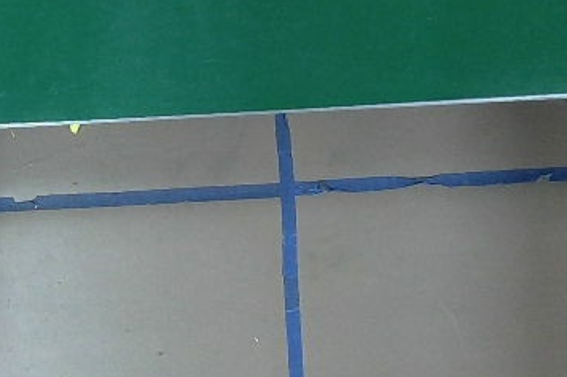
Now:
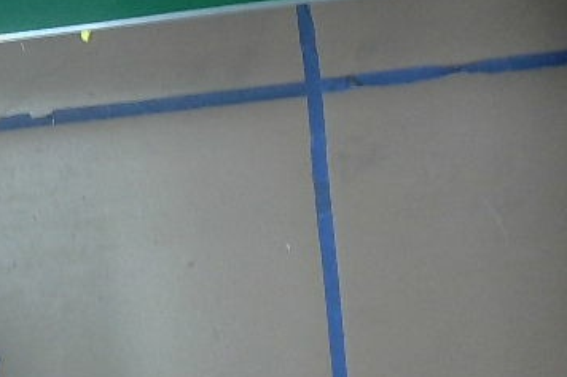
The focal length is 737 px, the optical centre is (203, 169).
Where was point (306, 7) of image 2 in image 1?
[284, 116]
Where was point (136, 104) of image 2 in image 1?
[118, 194]
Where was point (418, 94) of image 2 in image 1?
[383, 202]
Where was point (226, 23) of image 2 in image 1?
[209, 124]
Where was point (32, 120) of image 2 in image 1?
[15, 204]
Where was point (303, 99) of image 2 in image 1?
[277, 200]
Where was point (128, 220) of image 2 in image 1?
[102, 307]
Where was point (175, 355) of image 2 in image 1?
out of view
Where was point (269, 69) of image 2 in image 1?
[247, 169]
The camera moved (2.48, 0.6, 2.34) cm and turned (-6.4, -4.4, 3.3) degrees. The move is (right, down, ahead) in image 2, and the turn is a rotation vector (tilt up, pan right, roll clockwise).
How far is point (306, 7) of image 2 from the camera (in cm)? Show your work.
Same point in image 1: (284, 116)
Lens distortion: small
Without the rotation = (284, 116) rotated by (6.4, 4.4, -3.3) degrees = (338, 25)
Shift in x = 338 - 306 = 32 px
Pixels from centre = 338 - 203 = 135 px
Depth = (focal length * move right - pixels from centre * move ahead) / shift = (737 * 2.48 - 135 * 2.34) / 32 = (1827.76 - 315.9) / 32 = 1511.86 / 32 = 47.2 cm
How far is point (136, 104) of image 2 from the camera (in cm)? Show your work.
Same point in image 1: (118, 194)
Lens distortion: small
Without the rotation = (118, 194) rotated by (6.4, 4.4, -3.3) degrees = (174, 115)
Shift in x = 174 - 136 = 38 px
Pixels from centre = 174 - 203 = -29 px
Depth = (focal length * move right - pixels from centre * move ahead) / shift = (737 * 2.48 - (-29) * 2.34) / 38 = (1827.76 - (-67.86)) / 38 = 1895.62 / 38 = 49.9 cm
